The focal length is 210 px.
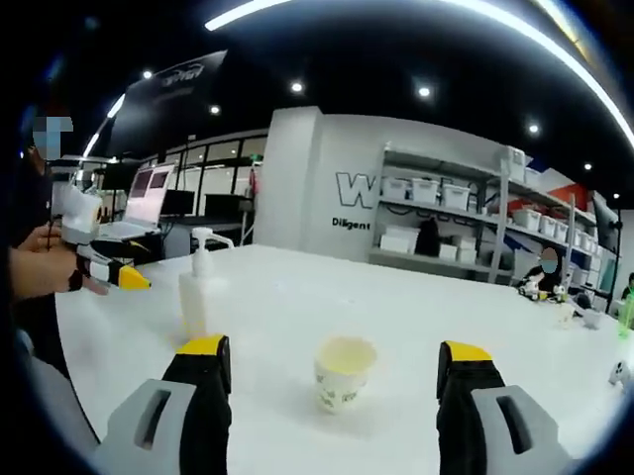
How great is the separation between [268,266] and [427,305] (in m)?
0.61

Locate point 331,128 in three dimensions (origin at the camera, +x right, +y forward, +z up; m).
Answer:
(0.026, 2.926, 1.881)

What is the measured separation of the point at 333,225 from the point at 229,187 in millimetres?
2653

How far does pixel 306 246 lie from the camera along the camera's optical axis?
3.19 m

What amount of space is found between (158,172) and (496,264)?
3031 mm

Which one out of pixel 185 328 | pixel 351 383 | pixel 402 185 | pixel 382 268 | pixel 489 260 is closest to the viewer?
pixel 351 383

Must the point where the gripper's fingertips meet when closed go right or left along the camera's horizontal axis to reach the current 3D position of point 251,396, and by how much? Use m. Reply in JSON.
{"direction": "left", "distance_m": 0.111}

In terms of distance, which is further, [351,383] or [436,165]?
[436,165]

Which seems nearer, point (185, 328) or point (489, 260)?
point (185, 328)

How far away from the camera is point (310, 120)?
106.34 inches

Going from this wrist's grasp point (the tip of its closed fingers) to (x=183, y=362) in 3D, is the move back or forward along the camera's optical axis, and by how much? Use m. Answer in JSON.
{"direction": "back", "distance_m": 0.062}

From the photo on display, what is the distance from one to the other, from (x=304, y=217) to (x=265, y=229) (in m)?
0.61

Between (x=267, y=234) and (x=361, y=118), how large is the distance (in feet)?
7.60

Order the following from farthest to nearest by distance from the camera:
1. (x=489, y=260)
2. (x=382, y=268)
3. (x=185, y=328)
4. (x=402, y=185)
(x=489, y=260) > (x=402, y=185) > (x=382, y=268) > (x=185, y=328)

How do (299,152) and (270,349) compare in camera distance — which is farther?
(299,152)

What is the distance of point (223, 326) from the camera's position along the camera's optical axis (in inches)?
11.22

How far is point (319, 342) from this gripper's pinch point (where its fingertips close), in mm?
265

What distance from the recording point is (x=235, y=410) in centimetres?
17.2

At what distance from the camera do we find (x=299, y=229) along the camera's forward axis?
115.27 inches

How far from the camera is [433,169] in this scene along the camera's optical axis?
8.256 ft

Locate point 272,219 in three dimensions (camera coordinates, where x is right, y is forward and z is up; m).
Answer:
(-0.830, 2.973, 0.411)

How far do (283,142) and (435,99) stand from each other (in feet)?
7.90

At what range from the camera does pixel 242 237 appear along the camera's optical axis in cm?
304.1

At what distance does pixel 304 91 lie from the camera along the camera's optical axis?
2593mm

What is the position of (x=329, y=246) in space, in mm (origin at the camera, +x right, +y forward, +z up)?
(-4, 3108, 5)

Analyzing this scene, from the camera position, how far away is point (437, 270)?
105.79 inches

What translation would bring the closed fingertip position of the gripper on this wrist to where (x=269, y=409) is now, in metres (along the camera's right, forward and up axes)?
(-0.083, 0.061, -0.140)
